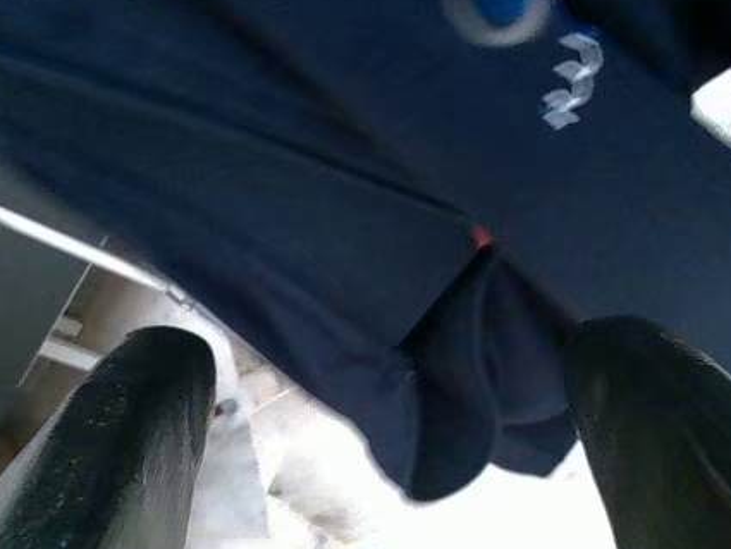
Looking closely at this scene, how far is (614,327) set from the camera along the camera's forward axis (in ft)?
0.314

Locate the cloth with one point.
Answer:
(308, 111)

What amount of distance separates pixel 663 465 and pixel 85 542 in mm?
59

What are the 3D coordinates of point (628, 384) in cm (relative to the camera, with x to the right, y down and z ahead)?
(3.2, 1.3, 8.5)

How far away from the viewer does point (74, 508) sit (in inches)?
2.29

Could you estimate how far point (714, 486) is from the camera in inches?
2.55

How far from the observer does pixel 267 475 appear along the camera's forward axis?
44.76 inches

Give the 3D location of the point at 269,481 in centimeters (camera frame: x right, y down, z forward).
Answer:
(-15.9, 34.2, 112.8)

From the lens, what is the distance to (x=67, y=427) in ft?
0.222

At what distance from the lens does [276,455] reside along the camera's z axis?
114.5cm

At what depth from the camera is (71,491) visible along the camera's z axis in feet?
0.194

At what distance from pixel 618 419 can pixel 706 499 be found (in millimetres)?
21

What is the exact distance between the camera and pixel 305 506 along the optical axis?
1060mm
